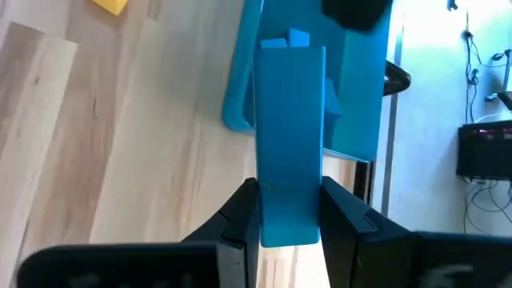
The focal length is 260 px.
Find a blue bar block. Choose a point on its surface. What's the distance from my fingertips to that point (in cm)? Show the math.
Where the fingertips would meet: pixel (286, 188), depth ≈ 10.9 cm
Blue bar block: pixel (289, 74), depth ≈ 8.5 cm
Forward = object depth - fingertip depth = 8.5 - 10.9 = -2.4 cm
Right of the fingertips ≈ -0.1 cm
Down from the fingertips ≈ -4.1 cm
Straight-line distance = sqrt(forward^2 + right^2 + down^2) = sqrt((-2.4)^2 + (-0.1)^2 + (-4.1)^2) = 4.8 cm
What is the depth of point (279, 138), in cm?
9.0
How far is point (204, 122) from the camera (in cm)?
27.5
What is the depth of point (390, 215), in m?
1.759
